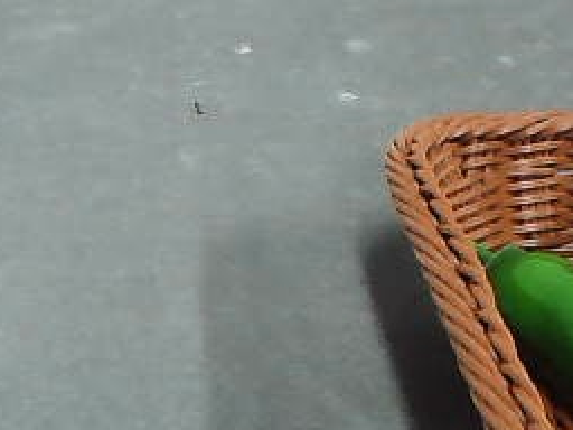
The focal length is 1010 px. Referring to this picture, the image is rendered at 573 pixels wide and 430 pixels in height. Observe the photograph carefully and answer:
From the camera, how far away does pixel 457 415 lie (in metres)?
0.32

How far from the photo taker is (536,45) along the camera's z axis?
0.58 metres

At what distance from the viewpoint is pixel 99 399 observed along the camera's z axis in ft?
1.03

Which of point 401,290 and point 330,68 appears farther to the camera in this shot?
point 330,68

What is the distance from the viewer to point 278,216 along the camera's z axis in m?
0.41

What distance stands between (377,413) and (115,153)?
0.20 m

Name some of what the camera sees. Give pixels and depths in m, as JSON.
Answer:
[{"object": "wicker basket", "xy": [522, 399], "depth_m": 0.241}]

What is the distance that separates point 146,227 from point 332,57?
19.7cm

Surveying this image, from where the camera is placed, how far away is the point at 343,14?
61.9cm

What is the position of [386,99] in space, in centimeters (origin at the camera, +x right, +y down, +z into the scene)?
(4.8, -5.6, 51.4)

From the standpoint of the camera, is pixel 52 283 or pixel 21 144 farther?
pixel 21 144

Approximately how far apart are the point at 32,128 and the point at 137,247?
0.12 meters

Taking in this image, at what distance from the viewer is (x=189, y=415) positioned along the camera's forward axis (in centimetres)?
31.0

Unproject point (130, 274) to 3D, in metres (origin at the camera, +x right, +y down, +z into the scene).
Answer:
(-0.058, 0.022, 0.375)

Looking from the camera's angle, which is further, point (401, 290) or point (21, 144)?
point (21, 144)

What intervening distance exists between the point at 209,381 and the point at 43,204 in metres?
0.13

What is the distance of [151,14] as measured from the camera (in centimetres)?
61.3

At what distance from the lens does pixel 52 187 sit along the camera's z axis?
1.400 ft
